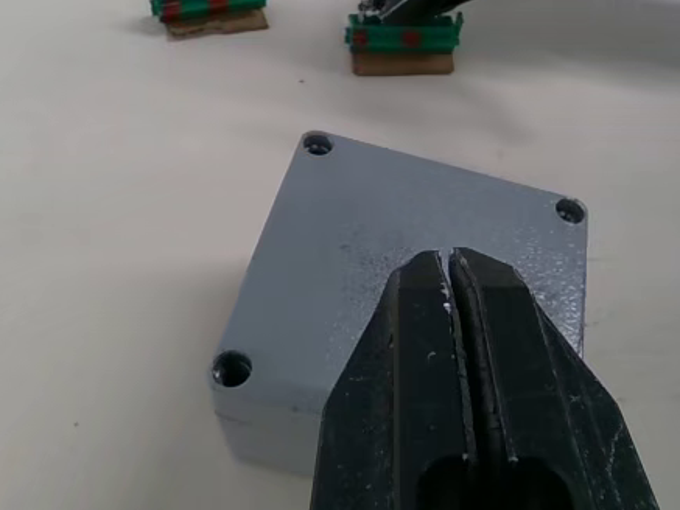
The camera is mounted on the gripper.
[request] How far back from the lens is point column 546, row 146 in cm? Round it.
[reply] 23 cm
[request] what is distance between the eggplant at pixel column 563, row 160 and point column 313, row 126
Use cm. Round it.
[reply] Eggplant not visible
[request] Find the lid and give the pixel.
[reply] column 358, row 238
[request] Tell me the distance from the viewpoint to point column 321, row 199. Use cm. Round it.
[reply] 14 cm
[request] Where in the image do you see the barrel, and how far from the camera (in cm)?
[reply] Not in frame
